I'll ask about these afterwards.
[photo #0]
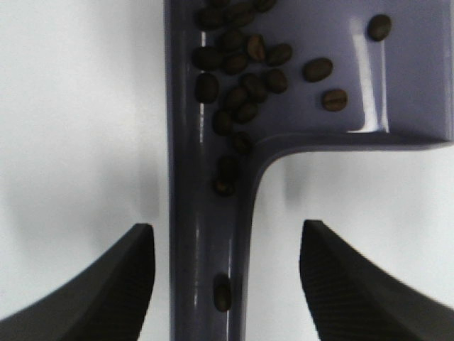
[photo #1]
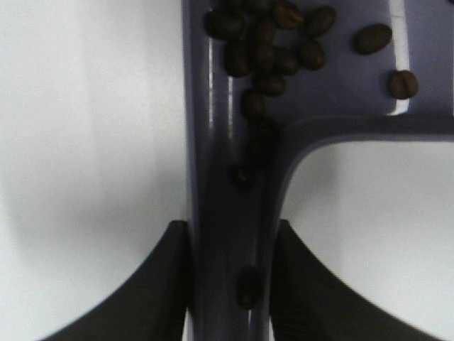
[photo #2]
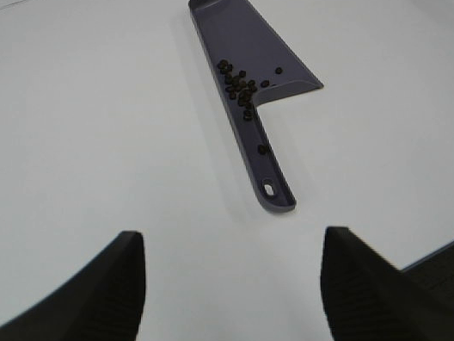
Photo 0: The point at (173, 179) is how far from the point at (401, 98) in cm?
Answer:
roughly 9.9 centimeters
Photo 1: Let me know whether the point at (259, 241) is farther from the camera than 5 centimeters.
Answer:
yes
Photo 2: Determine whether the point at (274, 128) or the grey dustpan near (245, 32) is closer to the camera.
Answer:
the point at (274, 128)
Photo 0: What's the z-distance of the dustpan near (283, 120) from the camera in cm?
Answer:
roughly 14.3 centimeters
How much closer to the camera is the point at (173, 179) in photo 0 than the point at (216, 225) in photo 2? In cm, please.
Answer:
24.1 centimeters
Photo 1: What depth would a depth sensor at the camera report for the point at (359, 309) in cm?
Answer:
roughly 7.0 centimeters
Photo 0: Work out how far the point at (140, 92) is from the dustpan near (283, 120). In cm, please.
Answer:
roughly 5.8 centimeters
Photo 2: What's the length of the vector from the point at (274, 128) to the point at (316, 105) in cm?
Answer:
roughly 5.4 centimeters
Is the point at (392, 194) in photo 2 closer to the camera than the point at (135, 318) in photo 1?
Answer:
no
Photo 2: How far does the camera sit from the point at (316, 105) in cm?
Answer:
roughly 44.8 centimeters
